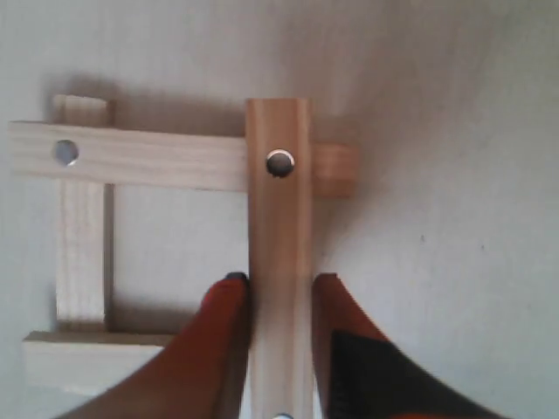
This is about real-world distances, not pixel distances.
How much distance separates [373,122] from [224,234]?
0.06 metres

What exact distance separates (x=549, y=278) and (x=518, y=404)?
0.152 ft

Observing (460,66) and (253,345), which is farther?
(460,66)

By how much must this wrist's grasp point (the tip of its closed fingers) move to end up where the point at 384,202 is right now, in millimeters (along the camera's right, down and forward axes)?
(33, -28, 21)

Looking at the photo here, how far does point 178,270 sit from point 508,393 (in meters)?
0.12

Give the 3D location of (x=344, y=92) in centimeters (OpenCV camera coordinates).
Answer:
(2.1, -3.0, 13.5)

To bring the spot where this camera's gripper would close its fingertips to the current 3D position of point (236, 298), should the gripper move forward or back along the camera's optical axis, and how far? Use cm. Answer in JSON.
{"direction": "back", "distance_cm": 2.4}

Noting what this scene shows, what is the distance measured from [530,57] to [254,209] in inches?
3.67

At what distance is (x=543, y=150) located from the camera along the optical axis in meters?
0.13

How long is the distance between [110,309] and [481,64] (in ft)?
0.49

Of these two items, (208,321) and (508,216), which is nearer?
(208,321)

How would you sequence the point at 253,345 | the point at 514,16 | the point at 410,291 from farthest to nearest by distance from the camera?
the point at 410,291 → the point at 514,16 → the point at 253,345

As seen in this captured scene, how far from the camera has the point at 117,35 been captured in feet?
0.47

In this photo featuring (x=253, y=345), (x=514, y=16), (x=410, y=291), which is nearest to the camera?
(x=253, y=345)

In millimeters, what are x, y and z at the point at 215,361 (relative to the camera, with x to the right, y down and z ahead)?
(-10, 29, 72)

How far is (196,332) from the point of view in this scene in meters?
0.08

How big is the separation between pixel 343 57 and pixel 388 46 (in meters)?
0.01

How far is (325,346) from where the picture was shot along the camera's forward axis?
0.08 m

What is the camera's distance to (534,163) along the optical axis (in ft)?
0.43

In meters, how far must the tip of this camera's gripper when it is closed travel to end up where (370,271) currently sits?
0.04

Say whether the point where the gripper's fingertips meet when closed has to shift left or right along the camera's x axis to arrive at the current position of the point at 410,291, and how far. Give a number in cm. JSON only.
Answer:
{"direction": "right", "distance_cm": 4.3}

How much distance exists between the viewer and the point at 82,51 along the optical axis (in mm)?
145

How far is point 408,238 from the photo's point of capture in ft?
0.47

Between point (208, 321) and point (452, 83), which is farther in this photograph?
point (452, 83)

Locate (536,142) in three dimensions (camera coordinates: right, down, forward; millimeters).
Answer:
(78, -14, 131)

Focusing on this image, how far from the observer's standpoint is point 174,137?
129 mm

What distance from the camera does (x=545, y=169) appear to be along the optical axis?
5.20 inches
